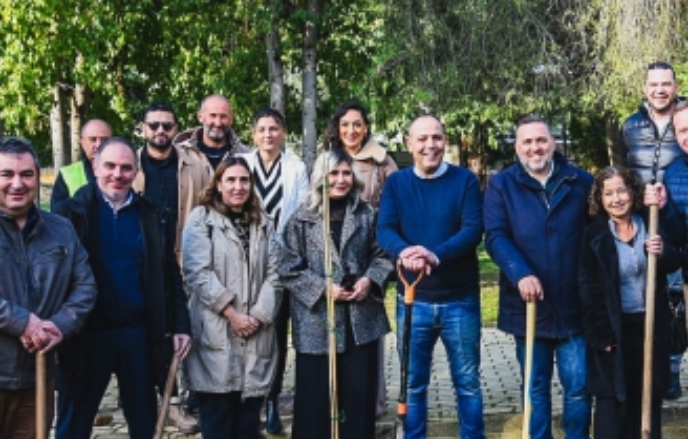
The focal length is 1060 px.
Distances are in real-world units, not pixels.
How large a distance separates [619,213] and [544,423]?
1286mm

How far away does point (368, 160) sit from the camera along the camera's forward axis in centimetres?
641

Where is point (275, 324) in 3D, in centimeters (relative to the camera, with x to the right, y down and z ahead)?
(-39, 61, 622)

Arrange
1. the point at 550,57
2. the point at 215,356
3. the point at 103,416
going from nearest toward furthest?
the point at 215,356
the point at 103,416
the point at 550,57

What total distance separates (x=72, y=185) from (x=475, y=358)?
262 cm

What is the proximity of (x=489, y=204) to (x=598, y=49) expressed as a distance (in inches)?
409

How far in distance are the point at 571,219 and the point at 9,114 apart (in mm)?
12006

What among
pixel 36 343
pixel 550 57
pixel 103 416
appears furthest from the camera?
pixel 550 57

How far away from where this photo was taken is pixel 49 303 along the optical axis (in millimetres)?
5096

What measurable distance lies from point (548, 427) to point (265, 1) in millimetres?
13174

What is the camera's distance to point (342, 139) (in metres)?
6.33

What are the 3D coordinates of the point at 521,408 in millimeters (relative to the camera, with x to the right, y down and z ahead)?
(1250, 1334, 7364)

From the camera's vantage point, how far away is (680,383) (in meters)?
7.96

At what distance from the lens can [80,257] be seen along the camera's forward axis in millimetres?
5275

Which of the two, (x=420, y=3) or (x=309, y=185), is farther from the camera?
(x=420, y=3)

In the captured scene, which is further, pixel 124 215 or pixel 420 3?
pixel 420 3

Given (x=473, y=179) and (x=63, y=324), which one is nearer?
(x=63, y=324)

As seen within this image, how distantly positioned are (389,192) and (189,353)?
4.69ft

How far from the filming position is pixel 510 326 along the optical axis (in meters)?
5.97

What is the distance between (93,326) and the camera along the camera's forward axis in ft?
18.1

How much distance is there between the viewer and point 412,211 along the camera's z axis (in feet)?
19.9

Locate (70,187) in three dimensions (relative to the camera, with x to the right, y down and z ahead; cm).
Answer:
(-162, -18, 659)

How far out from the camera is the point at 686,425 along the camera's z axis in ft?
22.6
